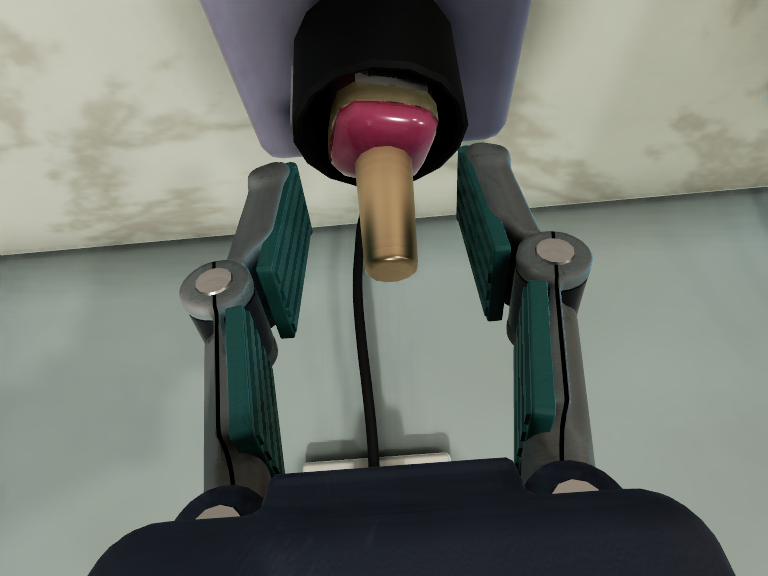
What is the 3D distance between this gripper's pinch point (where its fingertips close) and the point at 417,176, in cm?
5.0

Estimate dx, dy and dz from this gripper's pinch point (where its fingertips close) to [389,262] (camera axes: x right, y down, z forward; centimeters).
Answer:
(0.2, 1.2, -0.3)

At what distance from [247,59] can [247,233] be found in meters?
0.089

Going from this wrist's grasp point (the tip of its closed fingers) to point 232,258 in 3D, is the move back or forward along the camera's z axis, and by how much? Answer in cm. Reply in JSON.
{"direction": "back", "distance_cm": 2.5}

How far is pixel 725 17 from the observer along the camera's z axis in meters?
0.220

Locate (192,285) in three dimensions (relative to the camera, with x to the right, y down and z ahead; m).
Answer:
(-0.040, -0.001, 0.103)

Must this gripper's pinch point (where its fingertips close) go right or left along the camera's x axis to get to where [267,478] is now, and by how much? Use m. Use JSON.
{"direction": "left", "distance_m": 0.019}

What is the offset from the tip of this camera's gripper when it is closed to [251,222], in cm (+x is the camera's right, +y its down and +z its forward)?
(-3.1, 0.3, -1.7)

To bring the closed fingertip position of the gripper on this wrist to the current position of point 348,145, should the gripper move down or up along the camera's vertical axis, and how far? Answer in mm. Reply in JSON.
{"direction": "up", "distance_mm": 24}

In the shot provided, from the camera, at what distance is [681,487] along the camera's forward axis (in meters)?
0.271

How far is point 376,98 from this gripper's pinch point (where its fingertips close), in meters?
0.036

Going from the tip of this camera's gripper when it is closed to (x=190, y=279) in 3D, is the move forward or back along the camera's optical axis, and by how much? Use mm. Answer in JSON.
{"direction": "back", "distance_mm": 31}

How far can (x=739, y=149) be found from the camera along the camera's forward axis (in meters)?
0.303

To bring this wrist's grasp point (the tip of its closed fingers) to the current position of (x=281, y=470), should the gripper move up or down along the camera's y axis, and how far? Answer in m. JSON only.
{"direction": "down", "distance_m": 0.053}

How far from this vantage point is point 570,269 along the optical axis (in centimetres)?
9.7

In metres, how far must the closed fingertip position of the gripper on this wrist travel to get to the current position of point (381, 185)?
0.011

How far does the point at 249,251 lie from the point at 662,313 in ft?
0.953

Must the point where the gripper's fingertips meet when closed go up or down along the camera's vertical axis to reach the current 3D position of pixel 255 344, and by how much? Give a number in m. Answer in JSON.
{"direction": "down", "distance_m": 0.030}

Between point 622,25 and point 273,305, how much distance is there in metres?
0.208

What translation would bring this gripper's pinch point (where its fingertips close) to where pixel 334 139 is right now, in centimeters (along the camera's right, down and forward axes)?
(-1.5, -2.6, 1.6)
